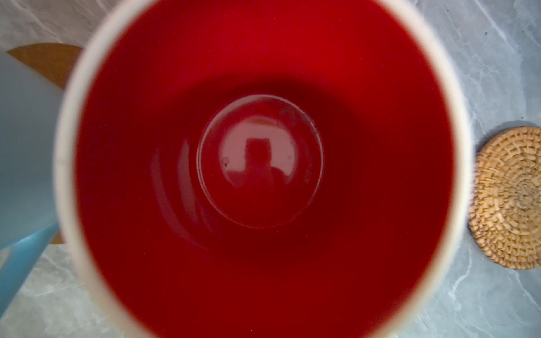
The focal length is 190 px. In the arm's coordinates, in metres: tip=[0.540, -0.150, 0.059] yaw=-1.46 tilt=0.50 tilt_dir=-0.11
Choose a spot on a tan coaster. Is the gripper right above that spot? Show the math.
Tan coaster: at (51, 59)
Going straight down, the gripper lands at: (255, 244)
Offset right in the image ~ -0.119 m
Offset up in the image ~ 0.110 m
Image right, in the arm's axes = (cos(yaw), sin(yaw)) = (cos(-1.46), sin(-1.46)) = (0.111, -0.994)
Image up, in the arm's axes = (-sin(yaw), cos(yaw)) = (0.994, 0.111)
Move = offset right * image right + offset up * image up = -0.119 * (0.111, -0.994) + 0.110 * (0.994, 0.111) = (0.096, 0.130) m
Target = tip + move = (0.540, -0.150) + (0.096, 0.130) = (0.636, -0.020) m
Length of the move = sqrt(0.096**2 + 0.130**2) = 0.162 m
Lined up (within 0.02 m)? 0.162 >= 0.02, so no
